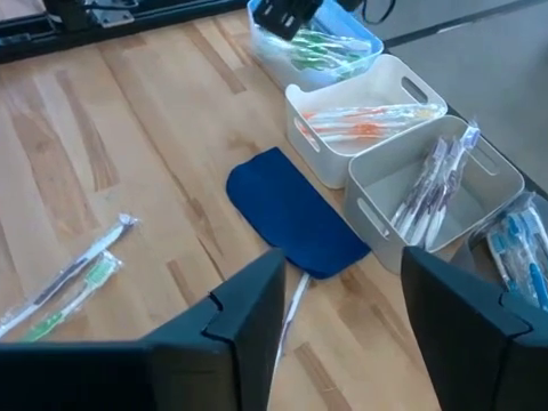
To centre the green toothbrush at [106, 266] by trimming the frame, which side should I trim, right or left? right
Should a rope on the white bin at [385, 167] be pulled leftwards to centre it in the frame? yes
